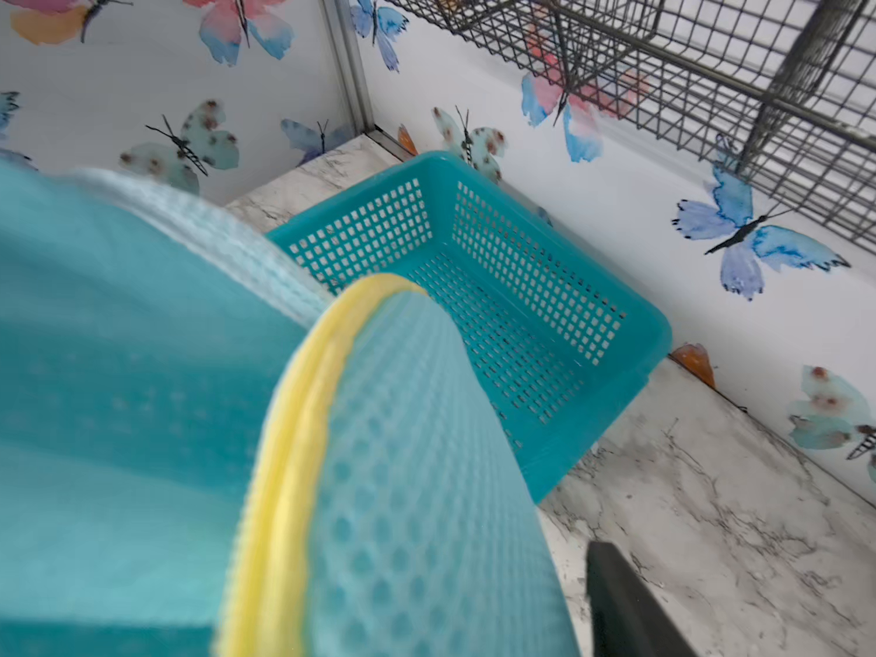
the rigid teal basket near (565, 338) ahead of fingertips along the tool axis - 340 mm.
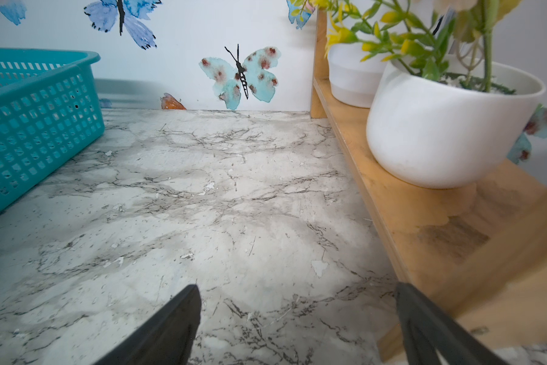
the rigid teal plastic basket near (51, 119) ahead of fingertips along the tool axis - 195 mm.
